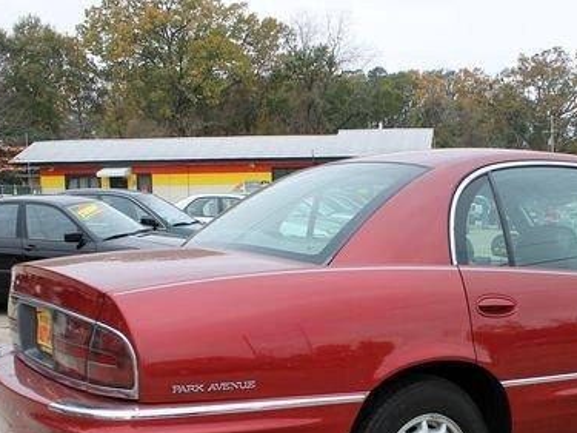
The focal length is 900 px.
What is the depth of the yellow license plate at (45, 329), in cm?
336.7
